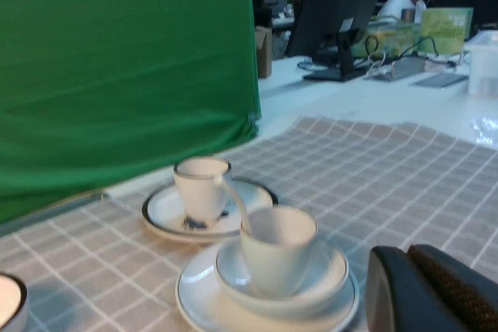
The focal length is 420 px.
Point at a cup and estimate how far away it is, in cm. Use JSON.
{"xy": [271, 228], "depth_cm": 41.9}
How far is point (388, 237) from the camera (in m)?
0.536
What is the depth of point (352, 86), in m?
1.401
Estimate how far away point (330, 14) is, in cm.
152.6
